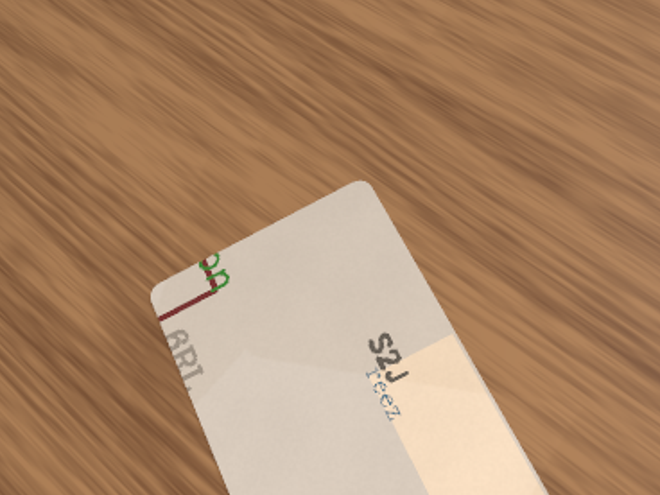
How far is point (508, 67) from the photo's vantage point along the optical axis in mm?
218

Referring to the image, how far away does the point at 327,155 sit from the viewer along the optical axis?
0.22 m

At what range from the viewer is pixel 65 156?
0.23 meters

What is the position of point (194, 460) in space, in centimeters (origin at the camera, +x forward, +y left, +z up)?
(19.3, 2.7, -4.3)

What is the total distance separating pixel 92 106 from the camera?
0.24 meters

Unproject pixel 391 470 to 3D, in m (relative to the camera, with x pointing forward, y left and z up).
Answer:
(0.183, -0.012, -0.042)

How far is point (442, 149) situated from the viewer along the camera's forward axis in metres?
0.21

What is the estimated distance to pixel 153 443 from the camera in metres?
0.20

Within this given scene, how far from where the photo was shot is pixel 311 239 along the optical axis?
0.21 m

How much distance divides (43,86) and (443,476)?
5.52 inches

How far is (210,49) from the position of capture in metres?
0.24
